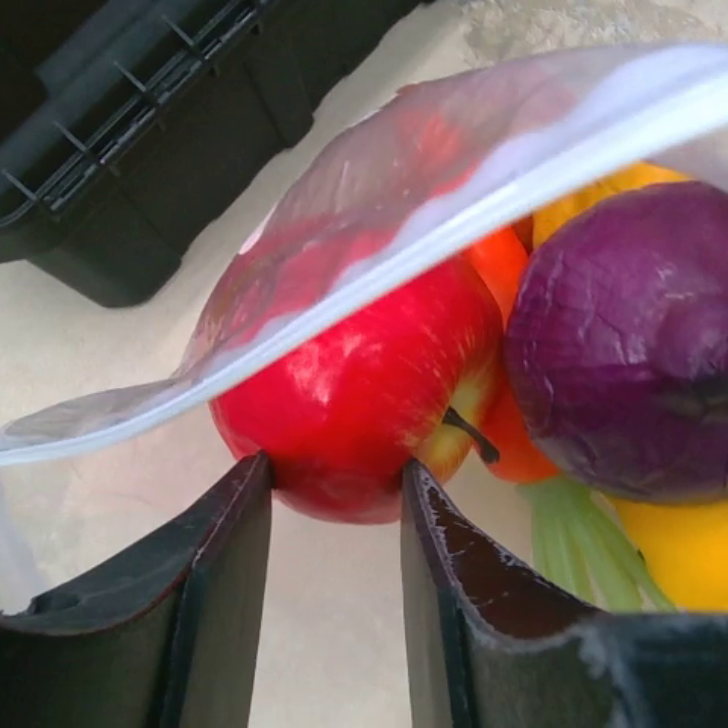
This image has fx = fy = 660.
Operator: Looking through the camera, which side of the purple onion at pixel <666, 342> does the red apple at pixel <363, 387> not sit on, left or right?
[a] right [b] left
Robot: [a] right
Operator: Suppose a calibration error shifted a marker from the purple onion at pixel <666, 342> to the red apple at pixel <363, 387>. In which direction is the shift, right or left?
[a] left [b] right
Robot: [a] left
